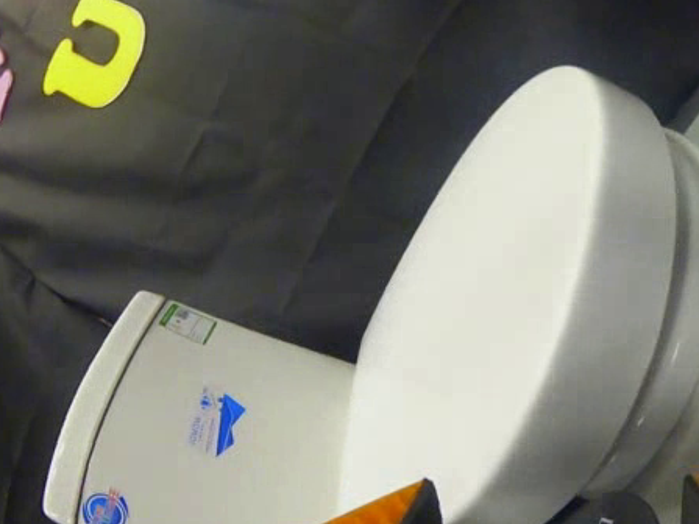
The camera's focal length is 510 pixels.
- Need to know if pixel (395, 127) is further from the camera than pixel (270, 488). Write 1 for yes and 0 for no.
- 1
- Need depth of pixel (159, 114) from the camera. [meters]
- 1.104 m
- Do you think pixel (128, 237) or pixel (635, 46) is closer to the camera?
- pixel (635, 46)
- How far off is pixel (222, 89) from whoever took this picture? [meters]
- 1.051 m
